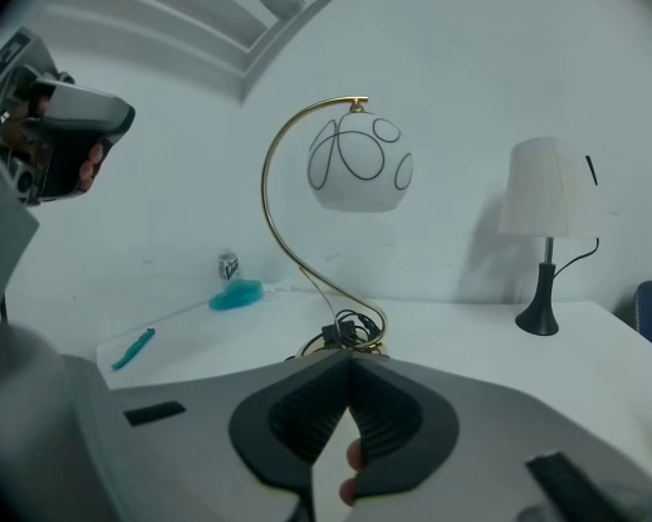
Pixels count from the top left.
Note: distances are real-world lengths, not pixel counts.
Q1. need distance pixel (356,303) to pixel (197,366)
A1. 39.7 centimeters.

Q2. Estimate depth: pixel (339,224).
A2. 55.5 centimeters.

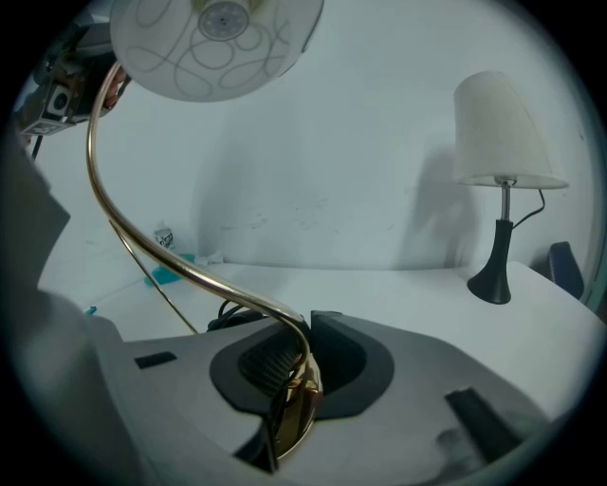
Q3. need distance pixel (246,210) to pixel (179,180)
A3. 40.1 centimeters.

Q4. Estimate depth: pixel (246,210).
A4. 39.3 centimeters.

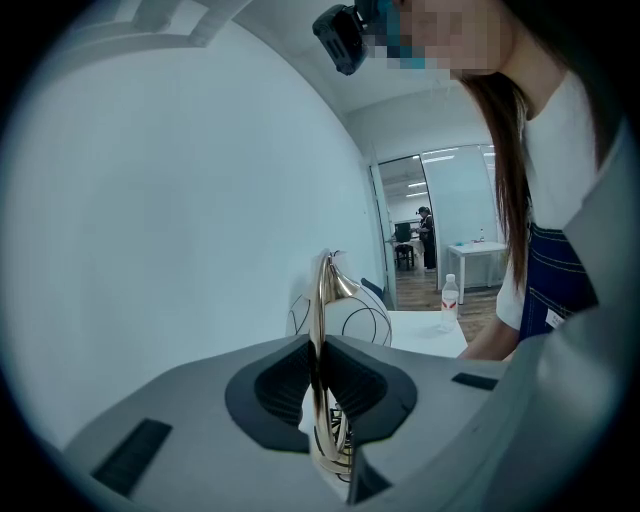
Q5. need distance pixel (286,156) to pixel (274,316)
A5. 64.3 centimeters.

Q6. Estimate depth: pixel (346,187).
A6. 124.0 centimeters.

